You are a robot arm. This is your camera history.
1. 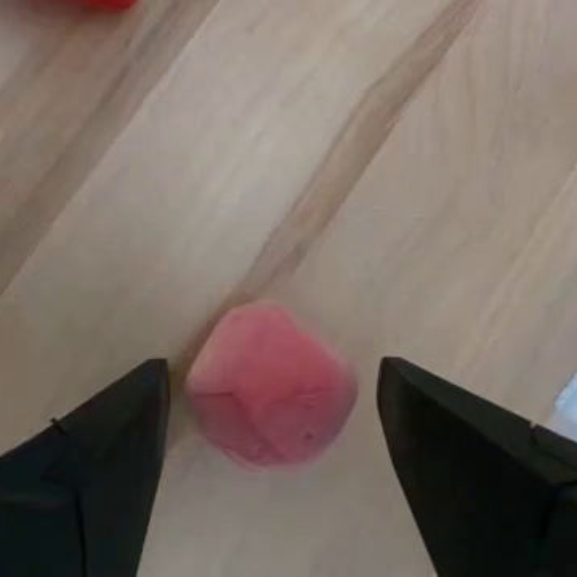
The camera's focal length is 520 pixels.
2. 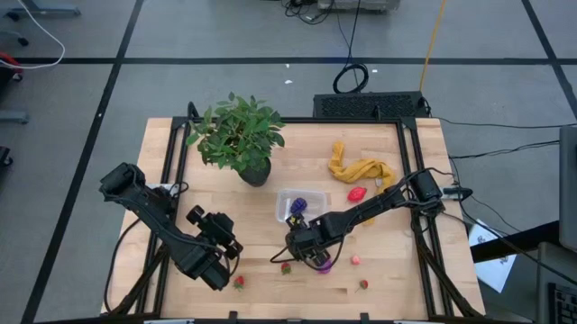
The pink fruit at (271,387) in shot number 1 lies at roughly eleven centimetres from the camera.
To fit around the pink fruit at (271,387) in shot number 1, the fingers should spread four centimetres.
